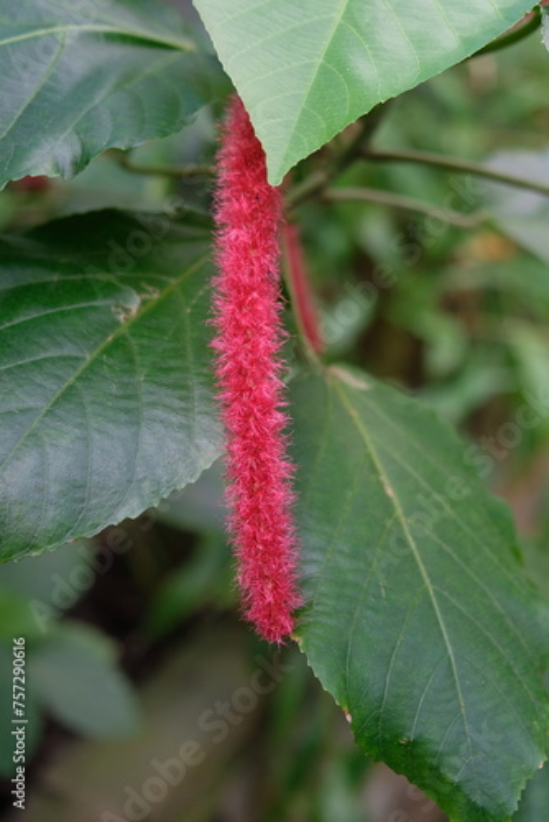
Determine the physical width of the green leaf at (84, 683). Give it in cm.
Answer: ~4.6 cm.
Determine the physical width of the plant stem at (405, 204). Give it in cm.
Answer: ~0.5 cm.
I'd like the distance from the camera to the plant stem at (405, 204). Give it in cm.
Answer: ~60.5 cm.
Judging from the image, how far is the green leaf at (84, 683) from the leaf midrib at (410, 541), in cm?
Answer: ~35.6 cm.
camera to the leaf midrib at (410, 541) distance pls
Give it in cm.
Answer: ~46.3 cm.
